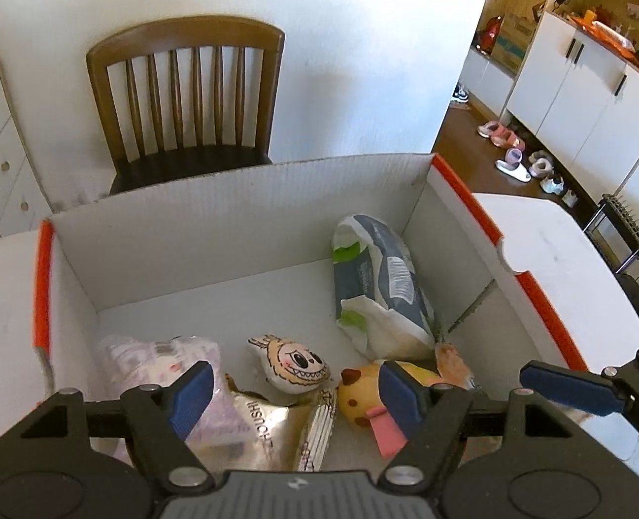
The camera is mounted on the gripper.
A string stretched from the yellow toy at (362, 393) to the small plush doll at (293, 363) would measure 1.8 in.
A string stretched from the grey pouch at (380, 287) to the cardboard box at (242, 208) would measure 4.0 in.
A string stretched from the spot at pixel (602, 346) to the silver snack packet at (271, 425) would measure 14.6 in.
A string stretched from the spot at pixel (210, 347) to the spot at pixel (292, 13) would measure 33.4 in.
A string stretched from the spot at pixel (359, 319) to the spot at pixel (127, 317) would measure 6.9 in.
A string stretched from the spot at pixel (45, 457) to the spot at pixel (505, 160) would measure 93.3 in.
